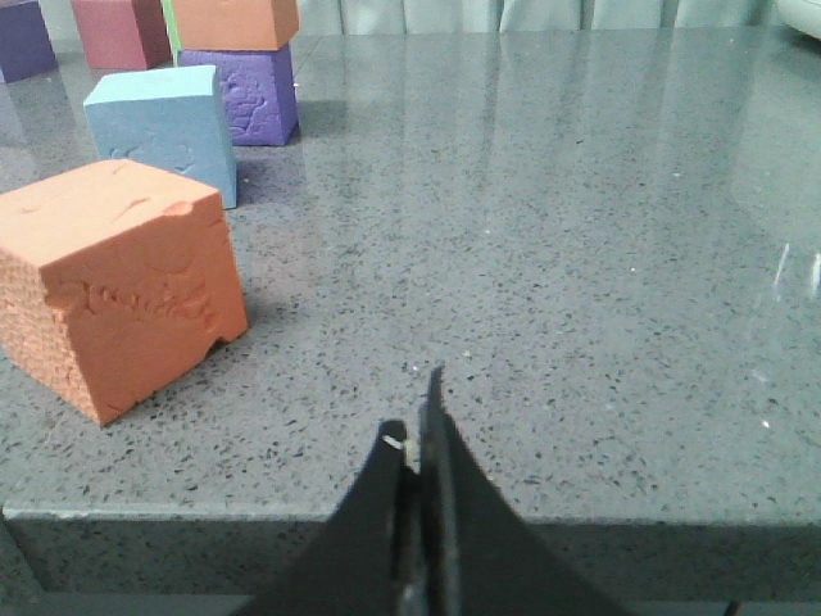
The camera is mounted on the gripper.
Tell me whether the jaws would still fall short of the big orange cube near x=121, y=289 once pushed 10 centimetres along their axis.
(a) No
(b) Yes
(a)
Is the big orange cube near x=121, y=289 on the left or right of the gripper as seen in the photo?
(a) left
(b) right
(a)
